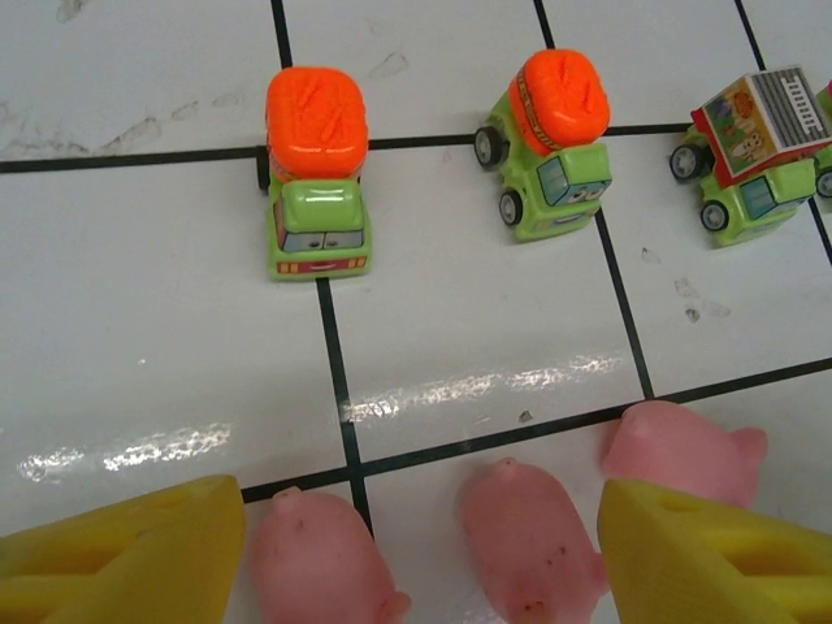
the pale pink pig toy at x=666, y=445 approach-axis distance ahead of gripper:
42 mm
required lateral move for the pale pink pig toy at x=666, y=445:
right
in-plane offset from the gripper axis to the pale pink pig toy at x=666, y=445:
right: 68 mm, then down: 22 mm
